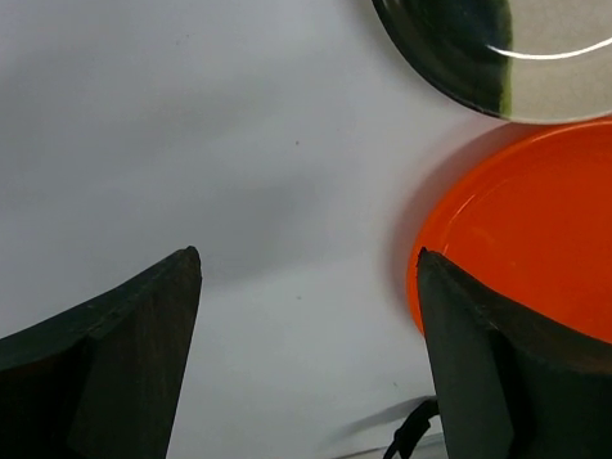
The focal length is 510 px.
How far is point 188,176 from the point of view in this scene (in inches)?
8.64

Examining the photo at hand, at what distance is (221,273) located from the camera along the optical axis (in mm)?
250

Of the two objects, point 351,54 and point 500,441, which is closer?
point 500,441

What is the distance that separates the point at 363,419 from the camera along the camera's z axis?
317mm

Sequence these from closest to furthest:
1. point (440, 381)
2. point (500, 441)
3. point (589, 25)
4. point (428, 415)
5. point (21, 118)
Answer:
point (500, 441), point (440, 381), point (589, 25), point (21, 118), point (428, 415)

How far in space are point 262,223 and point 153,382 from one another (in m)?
0.12

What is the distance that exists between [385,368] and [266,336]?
0.07 metres

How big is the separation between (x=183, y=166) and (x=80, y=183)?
46 millimetres

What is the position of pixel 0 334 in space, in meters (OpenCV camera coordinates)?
(-0.161, 0.055, 0.275)

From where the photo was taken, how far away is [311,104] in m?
0.20

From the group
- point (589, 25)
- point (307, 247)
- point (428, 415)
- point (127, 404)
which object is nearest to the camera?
point (127, 404)

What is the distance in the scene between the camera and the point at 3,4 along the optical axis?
0.18 m

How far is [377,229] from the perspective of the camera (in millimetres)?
234

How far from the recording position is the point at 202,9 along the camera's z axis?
17.9 centimetres

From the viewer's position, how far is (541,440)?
0.214 feet

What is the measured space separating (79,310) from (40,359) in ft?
0.09

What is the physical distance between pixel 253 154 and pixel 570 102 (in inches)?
5.09

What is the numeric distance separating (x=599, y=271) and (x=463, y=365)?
0.18 metres

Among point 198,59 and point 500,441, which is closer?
point 500,441

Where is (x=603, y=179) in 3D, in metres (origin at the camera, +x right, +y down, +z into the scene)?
(0.130, -0.022, 0.211)

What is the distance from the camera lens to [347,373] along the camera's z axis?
29.2cm

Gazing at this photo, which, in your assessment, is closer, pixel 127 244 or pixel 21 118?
pixel 21 118

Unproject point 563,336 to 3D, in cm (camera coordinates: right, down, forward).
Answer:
(4.3, 1.8, 8.2)
